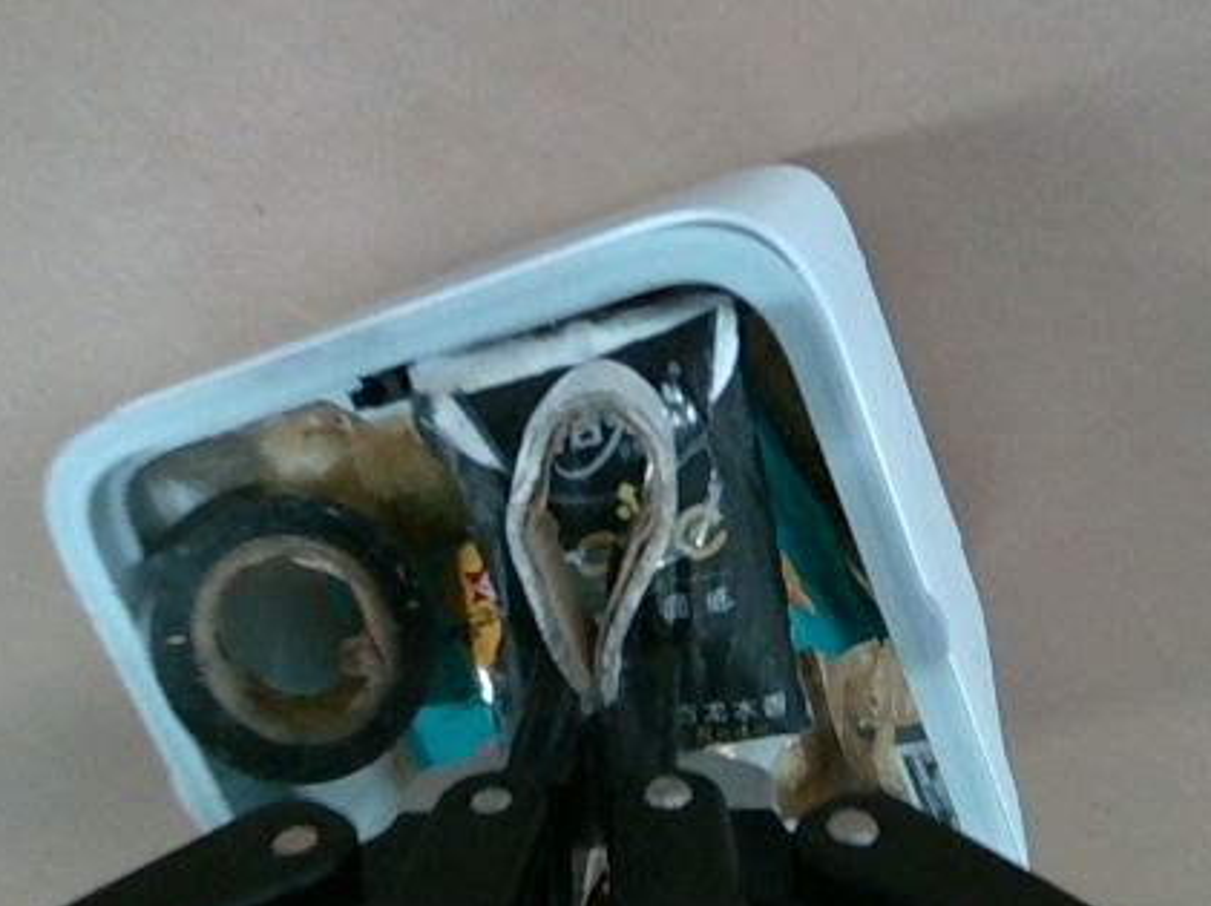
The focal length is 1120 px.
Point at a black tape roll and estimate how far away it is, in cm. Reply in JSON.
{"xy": [291, 639], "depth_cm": 20.2}
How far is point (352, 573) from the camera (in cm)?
19.4
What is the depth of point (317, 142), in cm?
30.2
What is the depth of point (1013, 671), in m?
0.298
